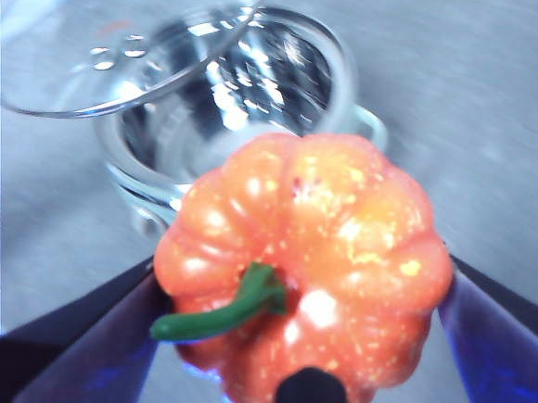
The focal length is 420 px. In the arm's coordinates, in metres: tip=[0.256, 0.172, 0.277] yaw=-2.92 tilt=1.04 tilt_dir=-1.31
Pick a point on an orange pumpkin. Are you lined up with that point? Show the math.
Orange pumpkin: at (316, 237)
Spot straight below the gripper: (304, 259)
Offset right in the image ≈ 0.005 m
Offset up in the image ≈ -0.018 m, ignoring height (the point only appears above the landing spot because of the viewpoint)
Image right, in the arm's axes = (cos(yaw), sin(yaw)) = (cos(-2.92), sin(-2.92)) = (-0.976, -0.220)
Image up, in the arm's axes = (-sin(yaw), cos(yaw)) = (0.220, -0.976)
Move = offset right × image right + offset up × image up = 0.005 × (-0.976, -0.220) + (-0.018) × (0.220, -0.976) = (-0.009, 0.016) m
New position = tip + move = (0.256, 0.172) + (-0.009, 0.016) = (0.247, 0.188) m
Distance to move = √((-0.009)² + 0.016²) = 0.018 m
Lined up (within 0.02 m)? 0.018 < 0.02, so yes
